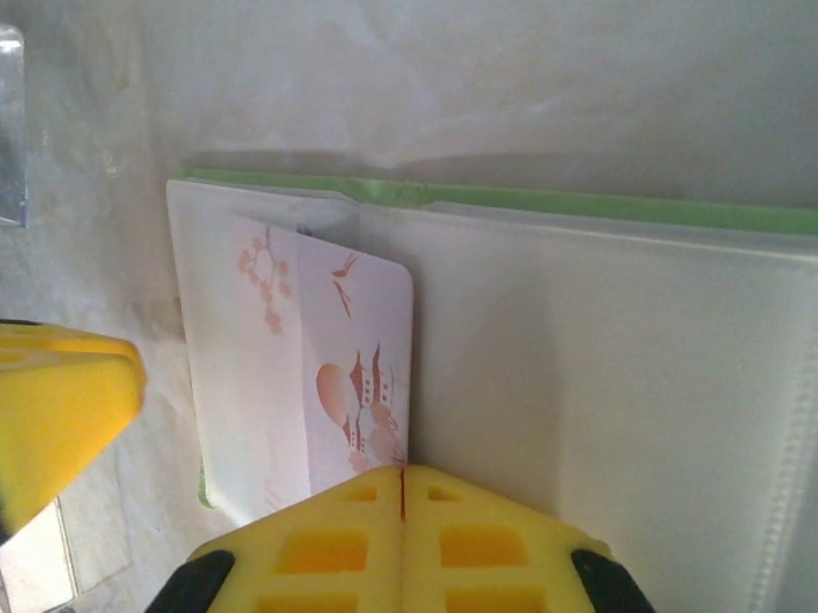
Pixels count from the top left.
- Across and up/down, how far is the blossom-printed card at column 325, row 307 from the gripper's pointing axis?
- Left 13 millimetres / up 31 millimetres.
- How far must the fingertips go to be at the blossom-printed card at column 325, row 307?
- About 36 millimetres.
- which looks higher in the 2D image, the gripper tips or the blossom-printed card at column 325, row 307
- The blossom-printed card at column 325, row 307.
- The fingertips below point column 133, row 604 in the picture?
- No.
